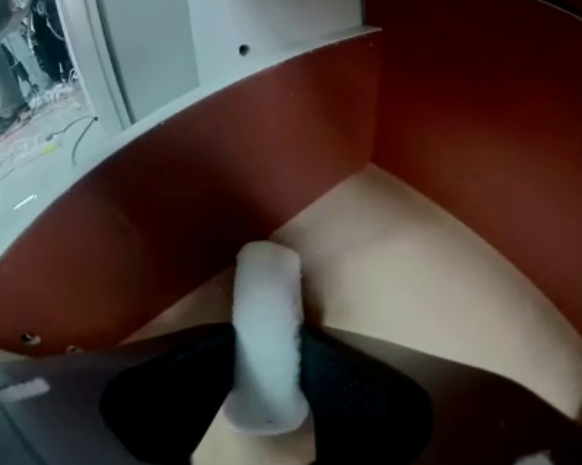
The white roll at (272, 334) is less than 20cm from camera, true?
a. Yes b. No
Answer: a
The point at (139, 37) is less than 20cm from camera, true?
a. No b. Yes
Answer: a
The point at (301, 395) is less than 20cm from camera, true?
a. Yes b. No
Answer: a
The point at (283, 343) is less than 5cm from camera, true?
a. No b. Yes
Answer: a
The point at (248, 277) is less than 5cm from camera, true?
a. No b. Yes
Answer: a
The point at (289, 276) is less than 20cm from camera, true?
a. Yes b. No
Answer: a
